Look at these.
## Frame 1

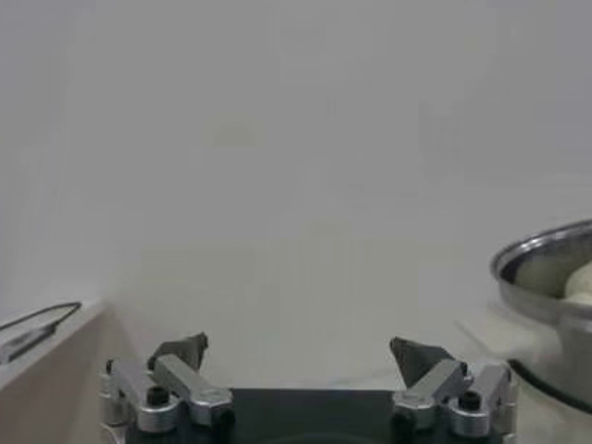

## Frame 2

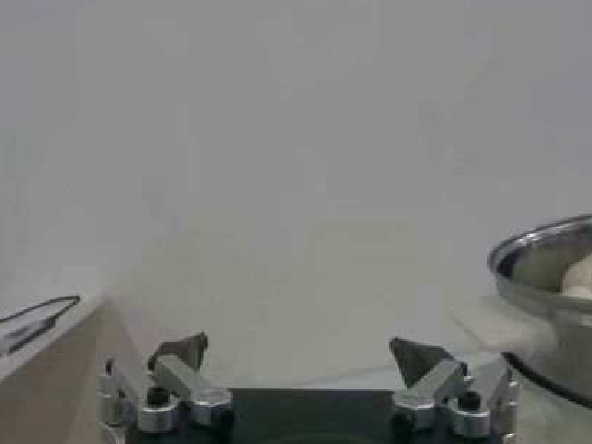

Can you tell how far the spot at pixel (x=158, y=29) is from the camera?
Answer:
0.659 m
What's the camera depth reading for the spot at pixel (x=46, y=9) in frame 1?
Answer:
0.660 m
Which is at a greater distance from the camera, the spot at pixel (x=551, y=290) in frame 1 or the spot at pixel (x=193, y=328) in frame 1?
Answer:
The spot at pixel (x=193, y=328) in frame 1
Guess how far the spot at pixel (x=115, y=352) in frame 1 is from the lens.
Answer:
0.700 m
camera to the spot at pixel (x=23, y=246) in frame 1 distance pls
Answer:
0.690 m
